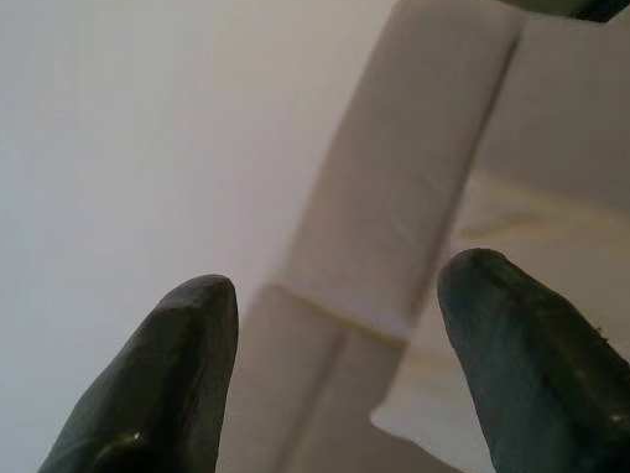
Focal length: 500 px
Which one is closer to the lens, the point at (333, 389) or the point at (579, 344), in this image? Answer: Of the point at (333, 389) and the point at (579, 344), the shallower in depth is the point at (579, 344).
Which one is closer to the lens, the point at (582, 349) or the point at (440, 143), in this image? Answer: Of the point at (582, 349) and the point at (440, 143), the shallower in depth is the point at (582, 349).
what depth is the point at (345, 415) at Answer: The point at (345, 415) sits 89.2 cm from the camera.
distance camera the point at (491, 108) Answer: The camera's distance to the point at (491, 108) comes out to 81.7 cm.
